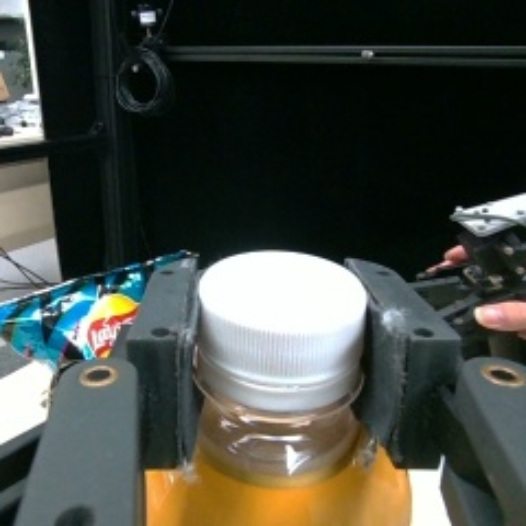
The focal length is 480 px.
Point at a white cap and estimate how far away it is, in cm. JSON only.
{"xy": [281, 351], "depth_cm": 7.2}
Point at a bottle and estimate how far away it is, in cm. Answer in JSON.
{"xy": [292, 465], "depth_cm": 7.8}
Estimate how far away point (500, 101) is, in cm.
99.4
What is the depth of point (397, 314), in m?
0.081
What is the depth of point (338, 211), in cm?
124.9
